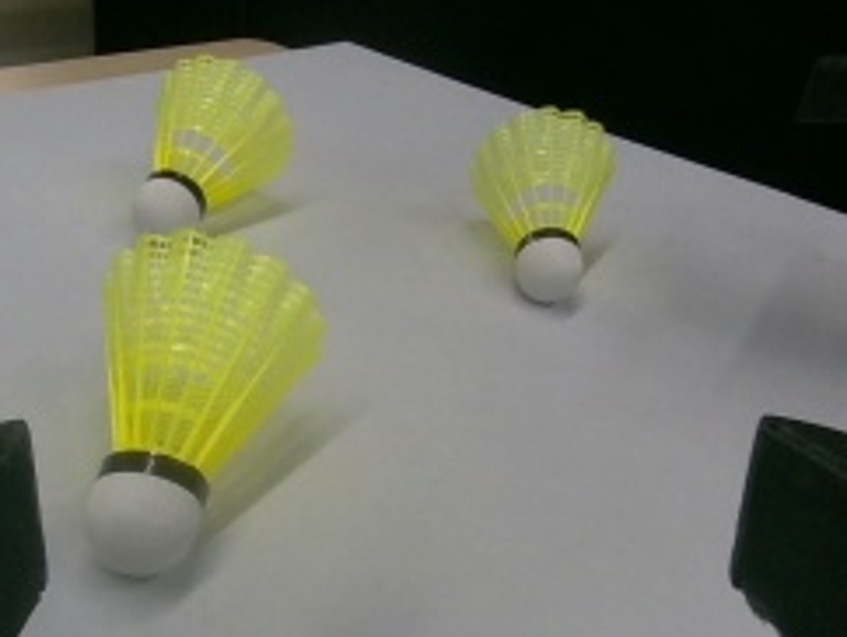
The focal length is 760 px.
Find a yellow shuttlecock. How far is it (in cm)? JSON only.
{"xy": [544, 155], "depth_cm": 32.4}
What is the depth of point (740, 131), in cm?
66.3
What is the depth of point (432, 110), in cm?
50.3
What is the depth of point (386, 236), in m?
0.35
